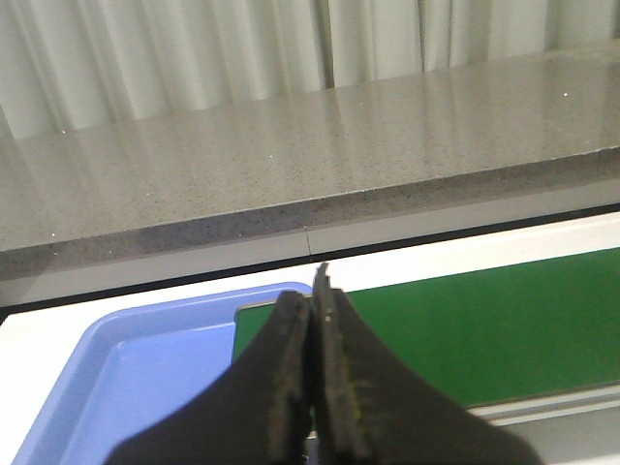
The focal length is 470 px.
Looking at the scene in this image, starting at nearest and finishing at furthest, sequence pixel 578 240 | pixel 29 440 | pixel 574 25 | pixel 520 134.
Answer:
pixel 29 440
pixel 578 240
pixel 520 134
pixel 574 25

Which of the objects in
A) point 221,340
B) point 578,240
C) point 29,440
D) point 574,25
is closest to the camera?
point 29,440

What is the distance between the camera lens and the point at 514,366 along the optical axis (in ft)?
1.139

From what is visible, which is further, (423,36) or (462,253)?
(423,36)

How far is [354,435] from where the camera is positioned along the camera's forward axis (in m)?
0.066

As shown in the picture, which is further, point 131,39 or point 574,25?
point 574,25

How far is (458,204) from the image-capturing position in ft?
2.033

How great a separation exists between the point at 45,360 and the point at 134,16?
0.844 m

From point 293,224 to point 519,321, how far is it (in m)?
0.309

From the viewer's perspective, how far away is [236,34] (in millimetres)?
1160

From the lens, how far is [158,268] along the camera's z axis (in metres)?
0.637

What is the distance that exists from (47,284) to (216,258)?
0.225m

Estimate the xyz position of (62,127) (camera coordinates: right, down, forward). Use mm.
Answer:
(-615, -207, 1185)

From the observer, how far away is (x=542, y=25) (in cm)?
119.6

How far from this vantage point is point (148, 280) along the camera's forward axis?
64.4 cm

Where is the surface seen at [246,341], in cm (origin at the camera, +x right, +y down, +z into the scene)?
(-5.7, 11.6, 42.2)

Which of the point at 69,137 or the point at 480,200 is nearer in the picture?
the point at 480,200

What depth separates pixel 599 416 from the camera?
0.334 meters

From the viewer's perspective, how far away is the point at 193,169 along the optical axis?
787 millimetres

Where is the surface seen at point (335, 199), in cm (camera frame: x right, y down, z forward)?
(3.2, -1.5, 60.6)

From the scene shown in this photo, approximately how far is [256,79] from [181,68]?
185 millimetres

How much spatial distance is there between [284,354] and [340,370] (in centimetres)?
1.1

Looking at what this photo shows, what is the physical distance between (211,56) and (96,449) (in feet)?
3.166
